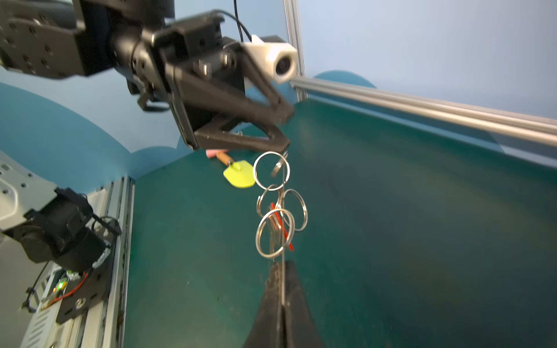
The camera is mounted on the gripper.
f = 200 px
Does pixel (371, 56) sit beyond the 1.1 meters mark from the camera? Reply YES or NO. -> NO
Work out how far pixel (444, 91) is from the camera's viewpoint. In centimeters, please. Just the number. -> 46.2
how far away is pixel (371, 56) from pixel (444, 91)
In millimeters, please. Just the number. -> 210
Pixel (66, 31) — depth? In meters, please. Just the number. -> 0.157
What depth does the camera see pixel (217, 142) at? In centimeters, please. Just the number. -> 16.4
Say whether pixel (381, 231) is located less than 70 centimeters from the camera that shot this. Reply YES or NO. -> YES
